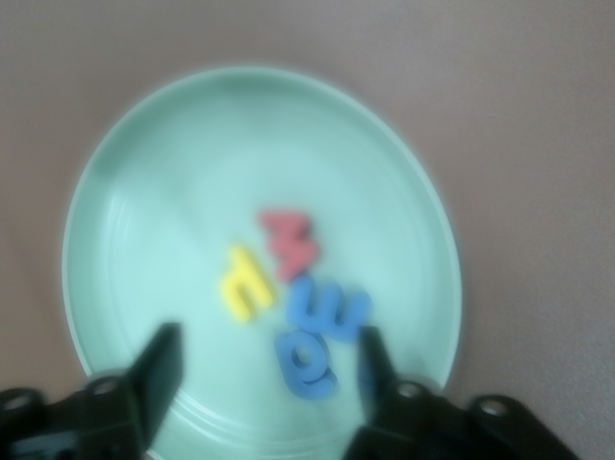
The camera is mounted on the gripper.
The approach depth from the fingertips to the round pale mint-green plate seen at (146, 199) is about 78 millimeters.
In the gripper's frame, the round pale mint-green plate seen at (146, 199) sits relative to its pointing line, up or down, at 51 millimeters up.
